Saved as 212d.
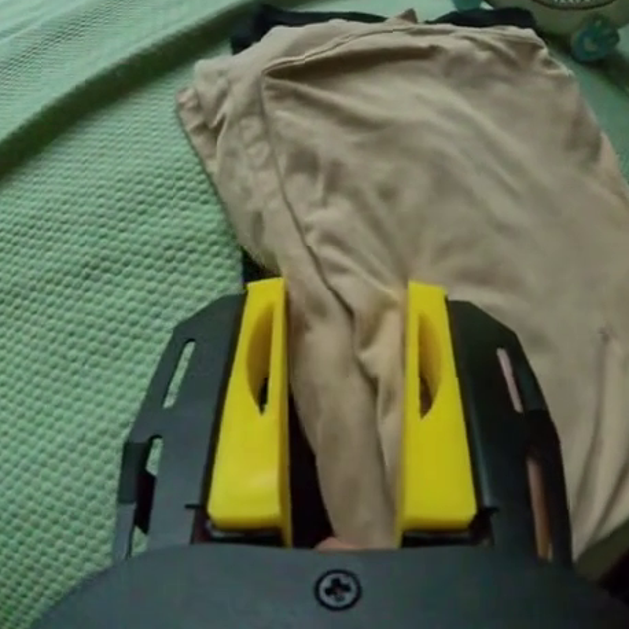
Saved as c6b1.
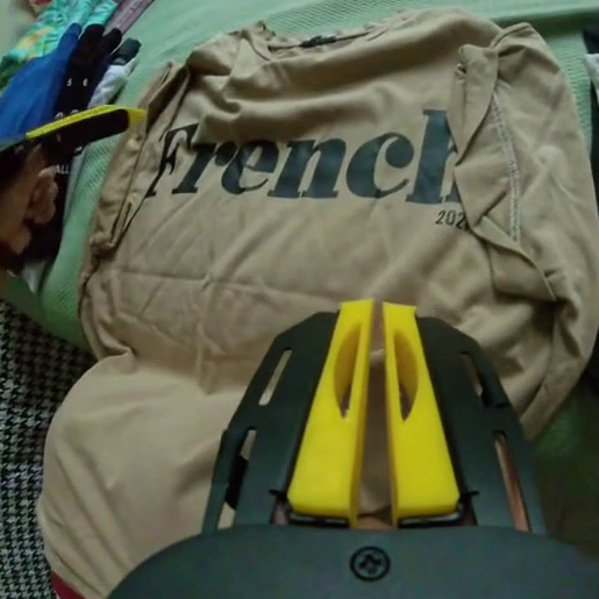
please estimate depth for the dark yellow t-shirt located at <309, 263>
Around 11.8 in.
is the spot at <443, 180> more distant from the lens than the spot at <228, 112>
Nope
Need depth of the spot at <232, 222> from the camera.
13.9 in from the camera.
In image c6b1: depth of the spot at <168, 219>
Close to 15.7 in.
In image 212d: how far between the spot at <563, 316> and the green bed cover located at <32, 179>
That's roughly 17.5 in.
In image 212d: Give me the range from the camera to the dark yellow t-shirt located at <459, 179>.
10.3 in from the camera.
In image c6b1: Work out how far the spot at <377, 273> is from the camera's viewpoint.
Maybe 10.6 in.
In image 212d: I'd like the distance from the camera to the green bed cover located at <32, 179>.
I'd say 10.8 in.
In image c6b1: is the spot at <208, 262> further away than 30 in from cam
Nope
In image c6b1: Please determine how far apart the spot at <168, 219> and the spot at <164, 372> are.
My estimate is 7.3 in.
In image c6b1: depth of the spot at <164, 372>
Roughly 15.2 in from the viewpoint.
